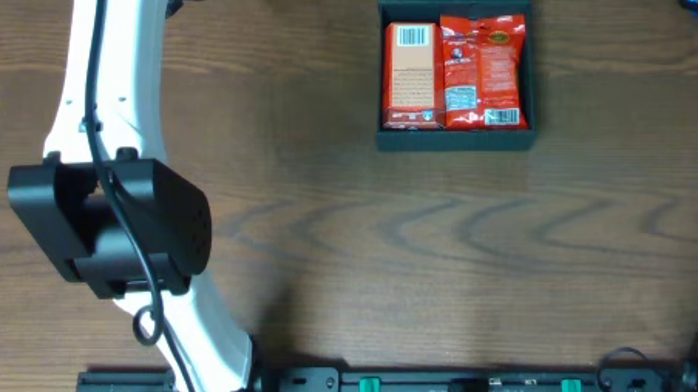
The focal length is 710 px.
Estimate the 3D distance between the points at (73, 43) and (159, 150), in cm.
9.0
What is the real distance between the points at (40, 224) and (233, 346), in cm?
26.0
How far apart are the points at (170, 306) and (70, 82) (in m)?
0.188
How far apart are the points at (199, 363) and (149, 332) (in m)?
0.063
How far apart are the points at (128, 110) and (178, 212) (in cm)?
7.5
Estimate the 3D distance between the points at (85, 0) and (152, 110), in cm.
8.6
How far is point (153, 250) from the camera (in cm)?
47.7
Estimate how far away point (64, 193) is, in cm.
48.2
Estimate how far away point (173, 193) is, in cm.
46.9
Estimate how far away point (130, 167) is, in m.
0.439
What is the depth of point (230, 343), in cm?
65.1
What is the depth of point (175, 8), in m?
0.742
